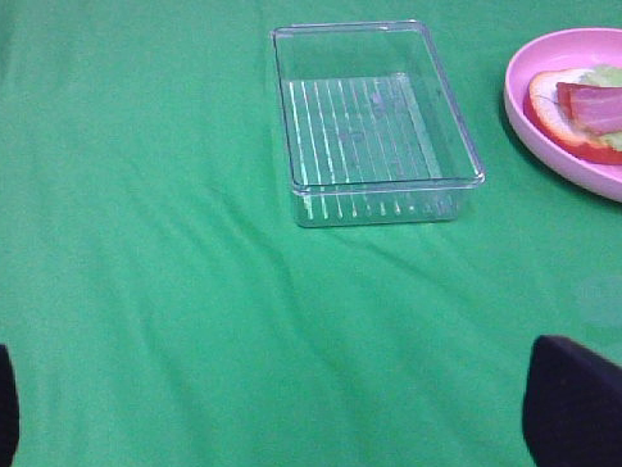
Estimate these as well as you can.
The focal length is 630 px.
I'm trying to figure out how much farther back the surface at 51,154 is than the surface at 0,267. Any idea? I need it in millimetres. Answer: 70
What's the depth of the surface at 23,354 in this frame? I need it in millimetres. Answer: 389
Which is closer to the camera if you compare the surface at 73,57 and the surface at 359,313? Answer: surface at 359,313
need distance the surface at 73,57 to the surface at 68,184
I need it in millimetres. Answer: 163
What depth does the camera see the surface at 68,184 at? I need it in millimetres. Answer: 478
